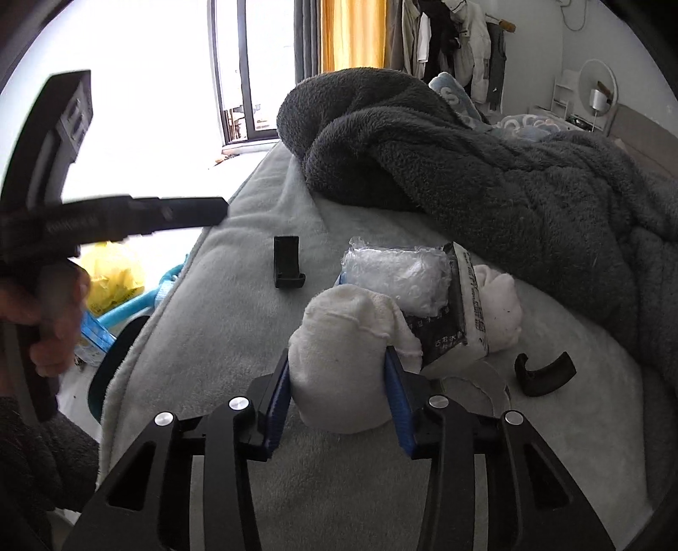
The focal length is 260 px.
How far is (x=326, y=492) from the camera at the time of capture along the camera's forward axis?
9.3cm

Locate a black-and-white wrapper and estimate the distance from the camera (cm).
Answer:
(460, 314), 12.4 cm

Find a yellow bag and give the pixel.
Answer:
(112,271)

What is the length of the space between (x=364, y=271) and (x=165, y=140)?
5.560 feet

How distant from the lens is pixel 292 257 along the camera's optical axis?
20.5 centimetres

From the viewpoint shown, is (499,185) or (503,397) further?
(499,185)

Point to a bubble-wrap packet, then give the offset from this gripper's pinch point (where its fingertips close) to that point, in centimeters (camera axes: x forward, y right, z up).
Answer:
(398, 276), offset (0.3, 3.0, 4.1)

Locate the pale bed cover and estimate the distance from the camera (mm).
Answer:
(237,339), 157 mm

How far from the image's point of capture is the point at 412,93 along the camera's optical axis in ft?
0.880

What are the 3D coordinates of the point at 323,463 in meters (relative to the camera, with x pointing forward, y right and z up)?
(0.104, -0.007, -0.085)

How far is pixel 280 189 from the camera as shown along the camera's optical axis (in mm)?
330

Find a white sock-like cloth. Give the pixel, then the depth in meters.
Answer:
(343, 335), 0.105 meters

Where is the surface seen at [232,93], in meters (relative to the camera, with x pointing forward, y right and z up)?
(1.648, -0.911, 1.650)

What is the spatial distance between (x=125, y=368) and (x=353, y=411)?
17.3 cm

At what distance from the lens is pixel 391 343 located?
0.114m

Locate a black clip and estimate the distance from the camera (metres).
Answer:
(288, 263), 0.204 metres

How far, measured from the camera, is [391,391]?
0.310 feet

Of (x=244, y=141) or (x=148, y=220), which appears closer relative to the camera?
(x=148, y=220)

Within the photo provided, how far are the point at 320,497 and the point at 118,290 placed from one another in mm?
1021

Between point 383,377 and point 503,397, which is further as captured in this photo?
point 503,397

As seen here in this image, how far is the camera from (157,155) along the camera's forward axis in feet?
3.597

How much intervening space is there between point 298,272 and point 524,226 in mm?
212

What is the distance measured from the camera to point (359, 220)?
0.919 ft
